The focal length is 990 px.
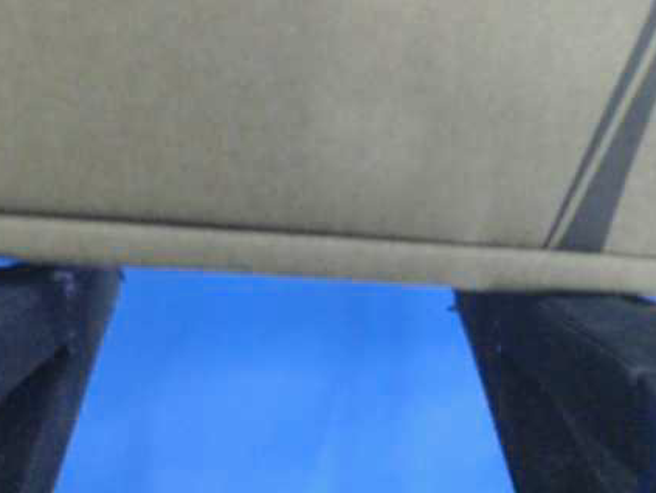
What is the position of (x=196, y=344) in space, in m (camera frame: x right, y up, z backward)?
(-0.052, -0.039, -0.389)

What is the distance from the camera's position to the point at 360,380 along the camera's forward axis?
1.288 ft

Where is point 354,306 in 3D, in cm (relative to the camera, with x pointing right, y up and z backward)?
(1.0, -2.3, -38.8)

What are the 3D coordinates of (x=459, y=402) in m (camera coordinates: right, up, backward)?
(0.052, -0.062, -0.395)

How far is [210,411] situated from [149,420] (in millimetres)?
24

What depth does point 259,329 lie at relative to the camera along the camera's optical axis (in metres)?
0.389

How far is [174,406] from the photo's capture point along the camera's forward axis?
39.1cm

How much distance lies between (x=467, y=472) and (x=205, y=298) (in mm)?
124

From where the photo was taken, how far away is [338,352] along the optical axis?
0.391 meters

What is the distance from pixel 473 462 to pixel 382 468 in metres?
0.037

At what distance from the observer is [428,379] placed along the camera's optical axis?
1.291ft

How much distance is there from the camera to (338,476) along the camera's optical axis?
393 millimetres

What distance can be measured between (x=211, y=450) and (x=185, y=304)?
0.059 metres

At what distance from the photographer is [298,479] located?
0.392 meters

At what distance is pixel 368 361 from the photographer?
0.392 m

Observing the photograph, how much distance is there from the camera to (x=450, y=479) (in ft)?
1.300

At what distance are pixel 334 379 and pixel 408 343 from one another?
1.28 inches

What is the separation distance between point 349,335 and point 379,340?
0.012 m
